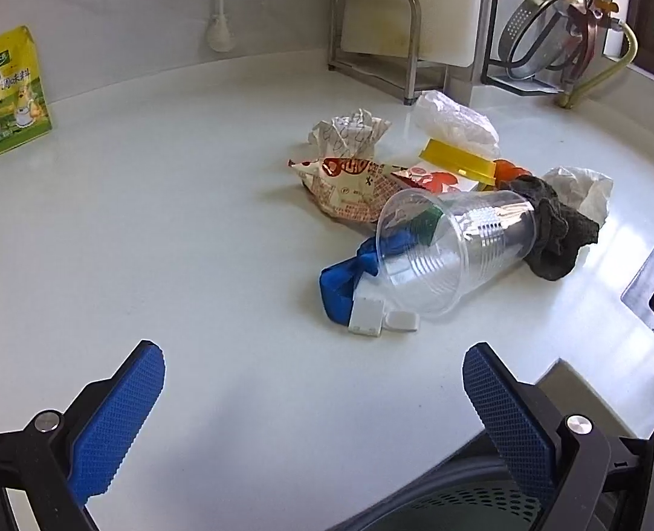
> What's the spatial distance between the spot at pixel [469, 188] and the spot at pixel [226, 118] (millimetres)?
307 millimetres
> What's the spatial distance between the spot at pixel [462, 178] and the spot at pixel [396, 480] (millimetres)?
229 millimetres
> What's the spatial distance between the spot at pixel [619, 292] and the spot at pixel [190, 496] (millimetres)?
314 millimetres
